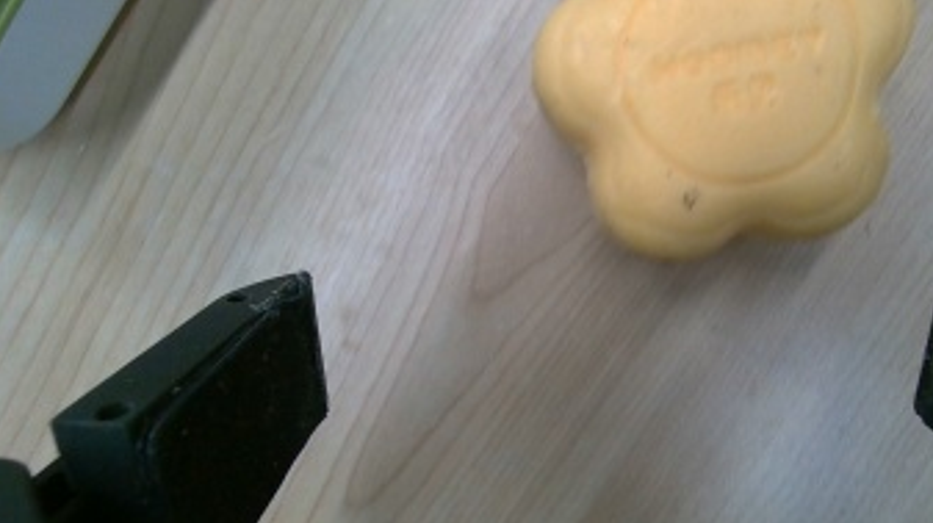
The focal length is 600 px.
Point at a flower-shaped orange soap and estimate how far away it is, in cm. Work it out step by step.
Pixel: (718, 59)
Edges: (544, 105), (876, 105)
Span in pixels = 876 - 544 = 332 px
Physical span ~ 5.3 cm
Distance = focal length * physical span / span in pixels = 600 * 5.3 / 332 = 9.6 cm
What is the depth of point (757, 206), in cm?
9.6
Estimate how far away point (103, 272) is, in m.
0.139
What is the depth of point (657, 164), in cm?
9.4
